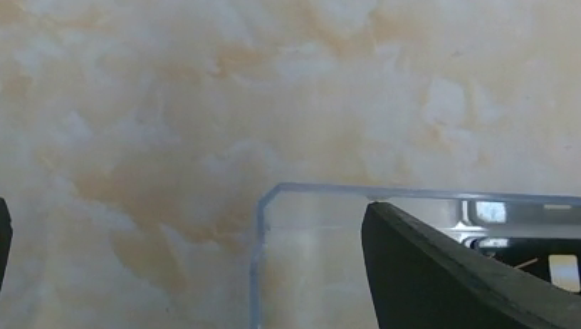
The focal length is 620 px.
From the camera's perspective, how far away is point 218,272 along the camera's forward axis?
0.195 m

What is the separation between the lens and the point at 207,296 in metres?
0.193

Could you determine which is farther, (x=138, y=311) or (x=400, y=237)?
(x=138, y=311)

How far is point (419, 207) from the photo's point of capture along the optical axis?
0.210 m

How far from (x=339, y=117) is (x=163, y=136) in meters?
0.060

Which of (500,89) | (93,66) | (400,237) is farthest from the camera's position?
(500,89)

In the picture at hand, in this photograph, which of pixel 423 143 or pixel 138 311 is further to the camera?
pixel 423 143

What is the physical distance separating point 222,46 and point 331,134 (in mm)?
48

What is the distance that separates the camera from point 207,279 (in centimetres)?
19.4

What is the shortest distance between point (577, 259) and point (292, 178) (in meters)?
0.088

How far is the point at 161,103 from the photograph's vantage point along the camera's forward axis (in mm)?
204

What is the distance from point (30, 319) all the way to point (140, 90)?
0.270 ft

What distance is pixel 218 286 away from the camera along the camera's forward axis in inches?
7.65

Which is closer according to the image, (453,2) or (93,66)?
(93,66)

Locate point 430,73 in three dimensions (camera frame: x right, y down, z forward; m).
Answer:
(0.047, -0.032, 0.222)

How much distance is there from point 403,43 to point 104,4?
0.347ft

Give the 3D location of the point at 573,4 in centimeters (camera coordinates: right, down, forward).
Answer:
(9.9, -5.7, 23.6)

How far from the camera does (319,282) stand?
20.0 cm

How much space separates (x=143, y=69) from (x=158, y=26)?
1.7 cm

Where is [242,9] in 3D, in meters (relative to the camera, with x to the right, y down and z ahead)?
(-0.017, -0.055, 0.216)

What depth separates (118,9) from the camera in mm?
209

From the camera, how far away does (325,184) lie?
0.207 metres

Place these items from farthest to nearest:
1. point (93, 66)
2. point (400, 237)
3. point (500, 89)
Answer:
1. point (500, 89)
2. point (93, 66)
3. point (400, 237)
